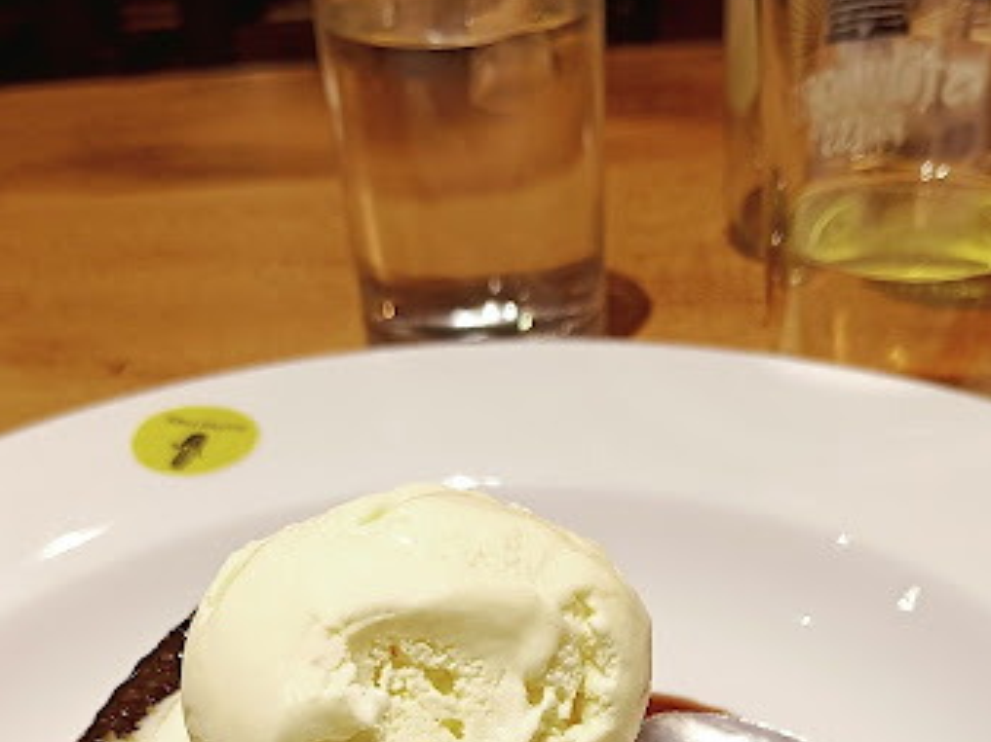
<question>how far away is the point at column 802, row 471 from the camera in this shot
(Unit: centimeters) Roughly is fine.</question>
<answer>Maybe 36 cm.</answer>
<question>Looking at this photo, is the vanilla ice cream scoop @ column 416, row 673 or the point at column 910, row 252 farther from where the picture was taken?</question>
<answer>The point at column 910, row 252 is further away.</answer>
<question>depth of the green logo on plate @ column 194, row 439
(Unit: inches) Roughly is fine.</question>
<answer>15 in from the camera.</answer>
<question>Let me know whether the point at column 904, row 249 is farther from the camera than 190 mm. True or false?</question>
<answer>true</answer>
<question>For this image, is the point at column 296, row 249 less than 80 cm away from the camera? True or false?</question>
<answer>true</answer>
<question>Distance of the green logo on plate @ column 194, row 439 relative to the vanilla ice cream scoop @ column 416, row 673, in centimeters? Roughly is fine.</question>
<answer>I'd say 10 cm.</answer>
